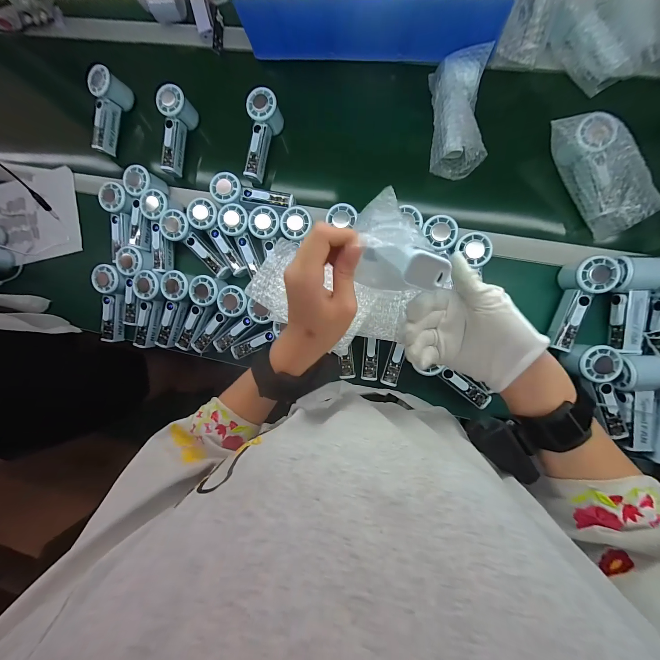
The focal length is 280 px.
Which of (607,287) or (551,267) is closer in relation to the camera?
(607,287)

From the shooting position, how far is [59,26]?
63.8 centimetres

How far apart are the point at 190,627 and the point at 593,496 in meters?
0.298

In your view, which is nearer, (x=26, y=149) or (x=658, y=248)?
(x=658, y=248)

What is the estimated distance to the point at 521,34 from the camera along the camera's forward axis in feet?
1.516

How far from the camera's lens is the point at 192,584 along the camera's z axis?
0.128 meters

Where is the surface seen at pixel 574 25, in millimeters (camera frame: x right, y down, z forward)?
(395, -491, 453)

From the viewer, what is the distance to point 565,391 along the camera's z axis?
0.784 ft

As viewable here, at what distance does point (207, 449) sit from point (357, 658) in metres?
0.204

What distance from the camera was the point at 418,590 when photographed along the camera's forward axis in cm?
12.6

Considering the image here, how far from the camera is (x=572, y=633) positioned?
112 millimetres

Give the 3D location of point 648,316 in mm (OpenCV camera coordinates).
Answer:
(514, -22, 453)

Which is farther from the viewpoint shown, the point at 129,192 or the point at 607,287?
the point at 129,192

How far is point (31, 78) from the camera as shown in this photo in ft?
2.702

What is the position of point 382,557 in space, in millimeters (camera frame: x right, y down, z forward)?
(26, 111, 136)

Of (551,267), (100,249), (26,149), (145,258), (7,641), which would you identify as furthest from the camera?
(26,149)

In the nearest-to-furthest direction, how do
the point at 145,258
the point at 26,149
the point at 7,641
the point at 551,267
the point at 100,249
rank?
the point at 7,641 < the point at 551,267 < the point at 145,258 < the point at 100,249 < the point at 26,149

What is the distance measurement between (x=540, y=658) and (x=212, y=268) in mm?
593

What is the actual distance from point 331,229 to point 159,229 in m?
0.482

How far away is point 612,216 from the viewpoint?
0.449m

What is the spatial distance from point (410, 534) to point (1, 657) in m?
0.189

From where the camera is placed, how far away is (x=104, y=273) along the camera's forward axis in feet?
1.821

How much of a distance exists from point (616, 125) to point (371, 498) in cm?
64.3
